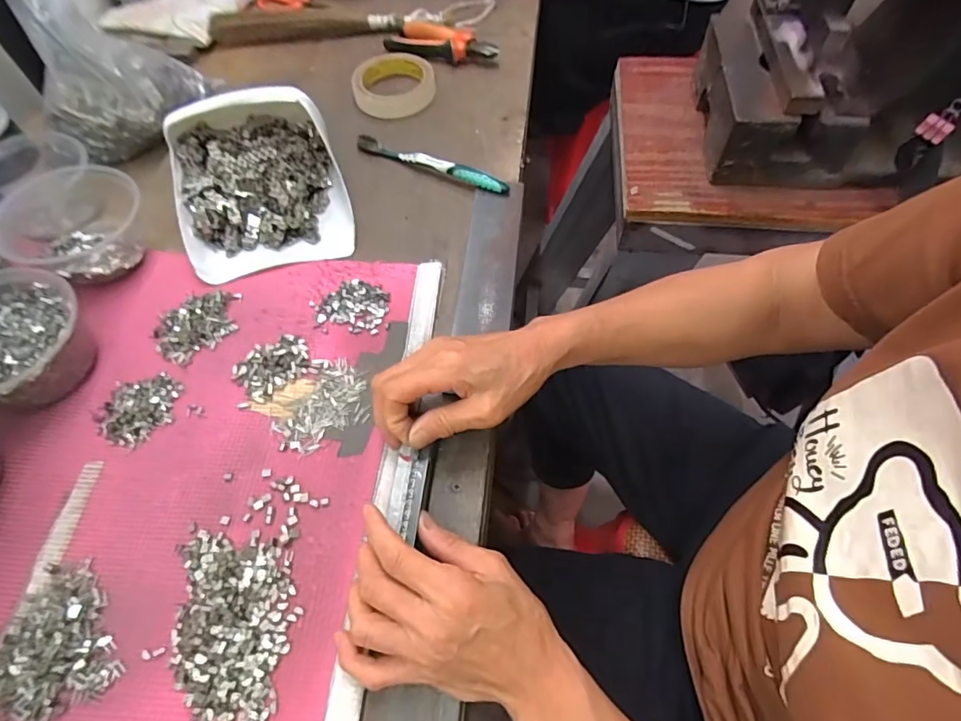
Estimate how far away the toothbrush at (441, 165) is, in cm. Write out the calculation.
Edge pixels: (357, 140), (510, 189)
Real span across the line of sight: about 17.0 cm
Apparent span = sqrt((510 - 357)^2 + (189 - 140)^2) = 161 px
Focal length: about 510 px
Distance from the camera = focal length * real span / apparent span = 510 * 17.0 / 161 = 53.9 cm
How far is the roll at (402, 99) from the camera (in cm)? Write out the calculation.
Edge pixels: (351, 87), (436, 87)
Real span across the line of sight: about 10.3 cm
Apparent span = 436 - 351 = 85 px
Distance from the camera = focal length * real span / apparent span = 510 * 10.3 / 85 = 61.8 cm
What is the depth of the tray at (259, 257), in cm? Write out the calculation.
Edge pixels: (238, 90), (276, 267)
Real span across the line of sight: about 17.3 cm
Apparent span = sqrt((276 - 238)^2 + (267 - 90)^2) = 181 px
Distance from the camera = focal length * real span / apparent span = 510 * 17.3 / 181 = 48.7 cm
